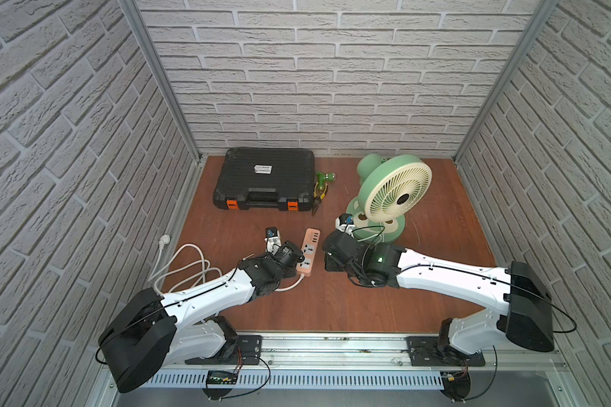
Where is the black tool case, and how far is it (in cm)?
(256, 178), 105.5 cm
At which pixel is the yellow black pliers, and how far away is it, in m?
(317, 198), 1.070 m
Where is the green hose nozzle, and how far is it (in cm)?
(330, 177), 111.5 cm
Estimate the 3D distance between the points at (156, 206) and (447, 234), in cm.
104.4
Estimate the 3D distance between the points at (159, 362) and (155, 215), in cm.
63.5
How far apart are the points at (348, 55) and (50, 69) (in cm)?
76.6
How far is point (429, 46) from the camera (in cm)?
89.2
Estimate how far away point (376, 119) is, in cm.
112.7
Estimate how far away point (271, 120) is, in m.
1.122
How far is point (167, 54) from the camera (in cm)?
90.6
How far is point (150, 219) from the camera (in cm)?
92.7
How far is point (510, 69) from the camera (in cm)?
91.4
